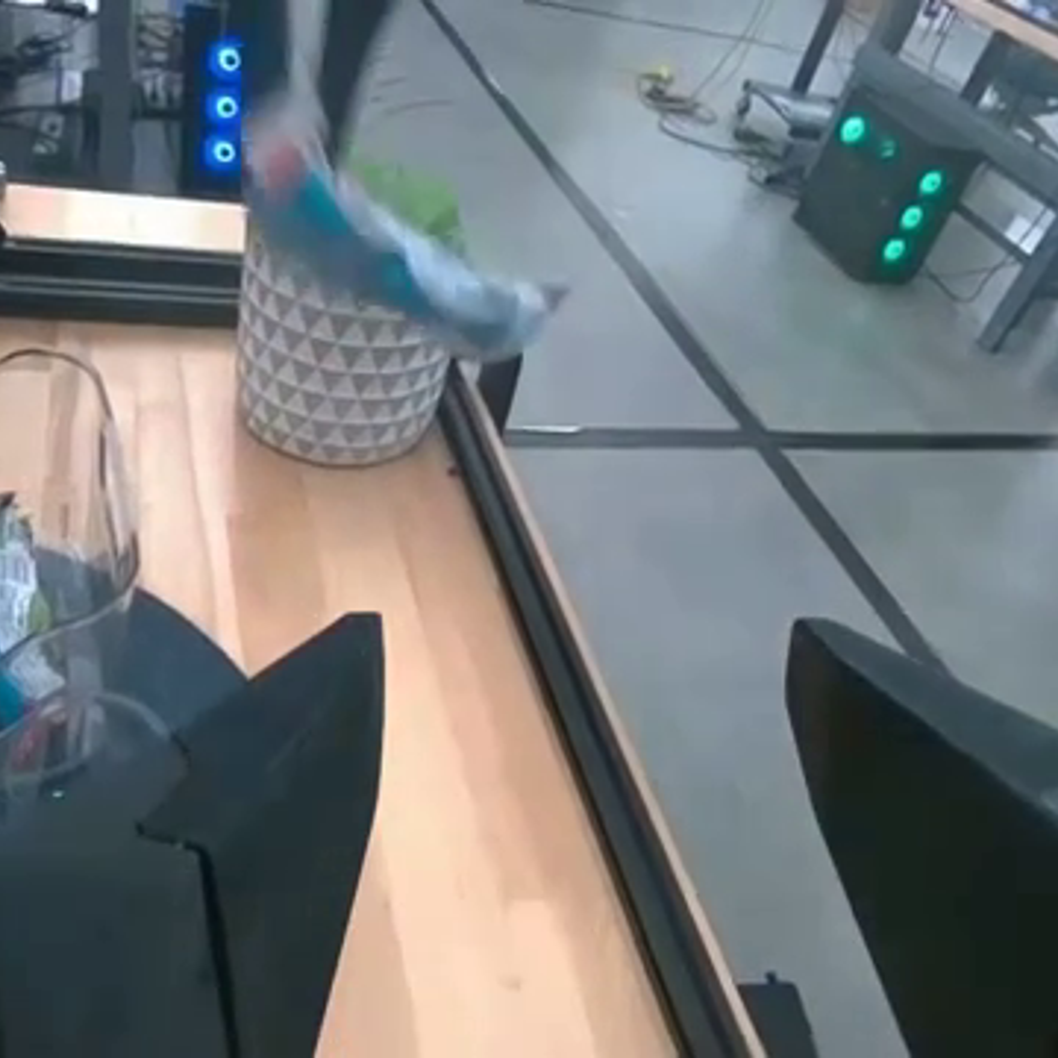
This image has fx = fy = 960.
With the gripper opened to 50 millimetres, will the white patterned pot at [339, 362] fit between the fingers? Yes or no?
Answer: no
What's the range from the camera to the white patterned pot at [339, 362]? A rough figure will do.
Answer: 21 inches
